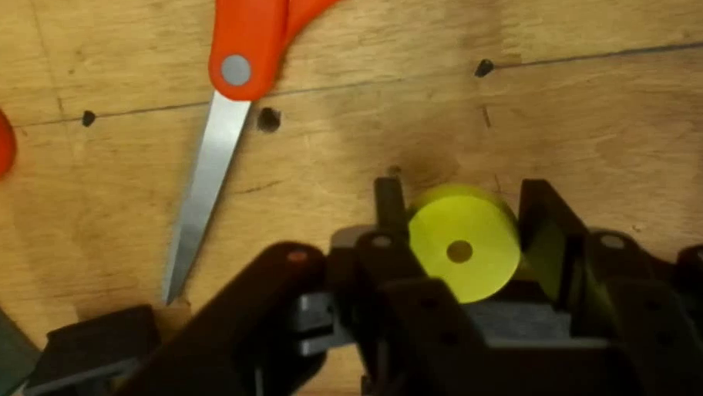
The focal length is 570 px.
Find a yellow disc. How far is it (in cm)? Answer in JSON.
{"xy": [463, 225], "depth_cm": 15.9}
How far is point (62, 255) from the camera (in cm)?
23.3
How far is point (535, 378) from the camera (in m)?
0.086
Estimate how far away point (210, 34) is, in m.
0.196
